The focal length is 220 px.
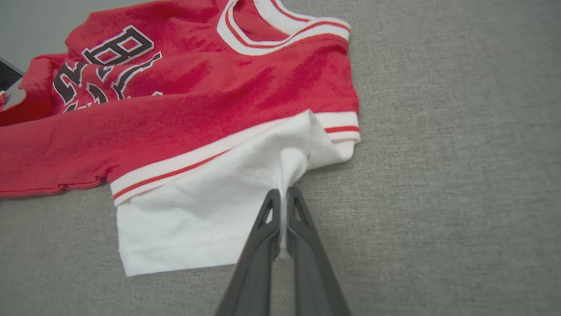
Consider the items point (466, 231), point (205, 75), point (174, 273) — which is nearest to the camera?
point (466, 231)

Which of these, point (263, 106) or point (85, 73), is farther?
point (85, 73)

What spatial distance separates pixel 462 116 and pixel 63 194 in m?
0.264

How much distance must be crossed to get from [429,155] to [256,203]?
0.282 feet

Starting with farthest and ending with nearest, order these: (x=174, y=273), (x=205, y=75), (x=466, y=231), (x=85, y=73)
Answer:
1. (x=85, y=73)
2. (x=205, y=75)
3. (x=174, y=273)
4. (x=466, y=231)

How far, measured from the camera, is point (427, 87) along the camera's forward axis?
11.2 cm

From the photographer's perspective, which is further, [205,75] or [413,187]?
[205,75]

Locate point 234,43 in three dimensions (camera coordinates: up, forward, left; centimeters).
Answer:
(8.9, 16.8, 3.5)

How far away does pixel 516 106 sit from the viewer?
95 millimetres

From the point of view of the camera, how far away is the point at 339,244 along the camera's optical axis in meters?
0.097

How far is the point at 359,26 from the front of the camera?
0.485 feet

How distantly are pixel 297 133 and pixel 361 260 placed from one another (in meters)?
0.062

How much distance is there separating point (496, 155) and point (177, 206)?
15.5cm

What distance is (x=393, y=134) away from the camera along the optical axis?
10.8 centimetres

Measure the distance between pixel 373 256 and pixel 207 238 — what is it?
0.264 feet

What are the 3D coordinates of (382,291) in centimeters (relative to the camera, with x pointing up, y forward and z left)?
(-5.4, 8.6, -4.2)

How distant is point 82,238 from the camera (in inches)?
5.39

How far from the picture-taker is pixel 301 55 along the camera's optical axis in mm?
122

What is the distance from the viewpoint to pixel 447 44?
0.120 metres

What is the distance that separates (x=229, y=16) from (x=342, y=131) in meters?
0.154

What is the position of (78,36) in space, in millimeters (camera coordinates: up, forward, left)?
(118, 201, 195)

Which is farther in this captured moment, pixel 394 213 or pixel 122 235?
pixel 122 235

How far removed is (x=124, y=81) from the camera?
16.7cm
